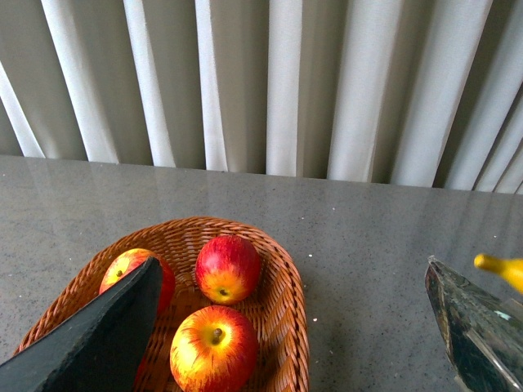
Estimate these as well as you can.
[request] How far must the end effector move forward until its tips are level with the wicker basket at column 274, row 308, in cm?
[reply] 15.9 cm
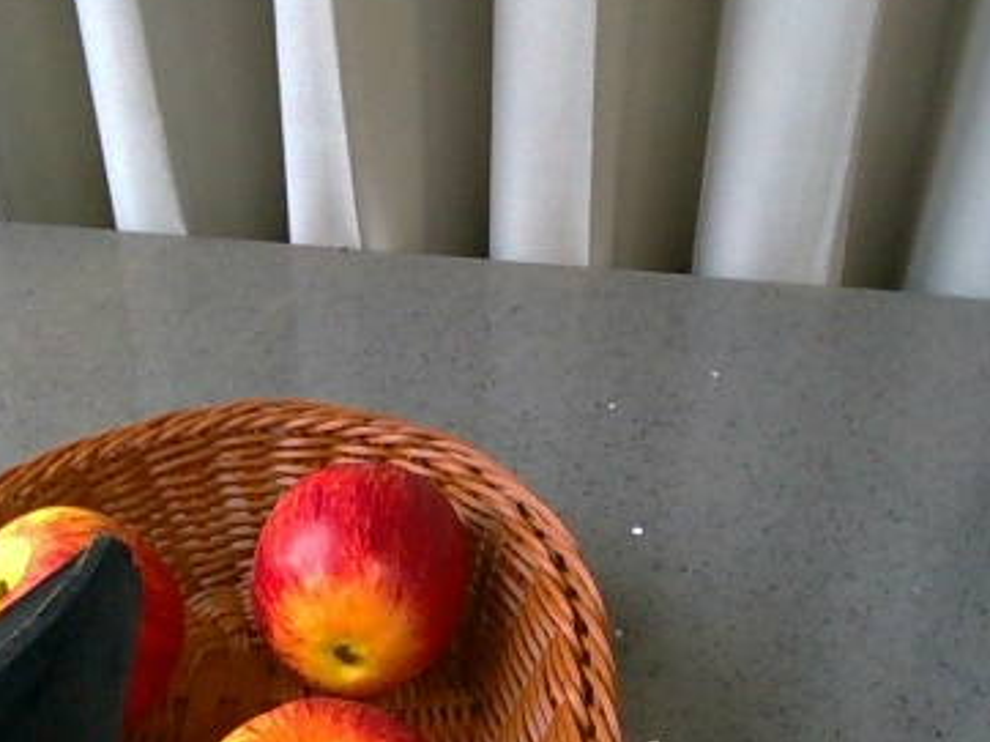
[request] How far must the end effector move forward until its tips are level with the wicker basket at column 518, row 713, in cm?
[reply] 15.6 cm
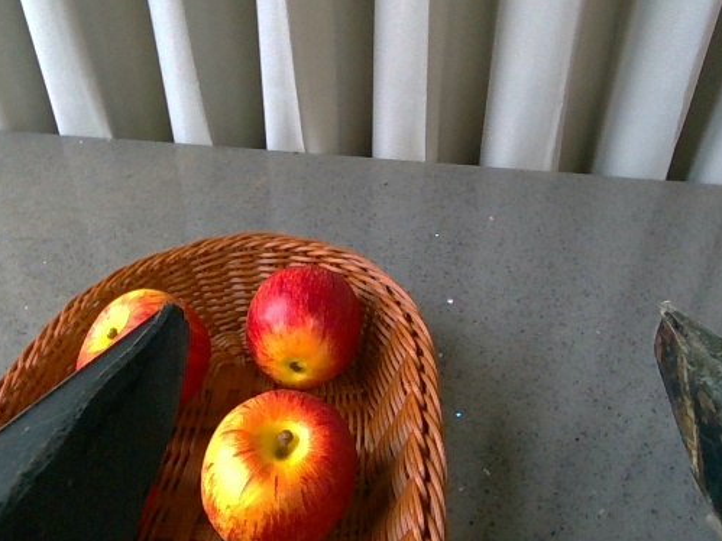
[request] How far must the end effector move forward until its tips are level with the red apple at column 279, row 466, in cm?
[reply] 8.3 cm
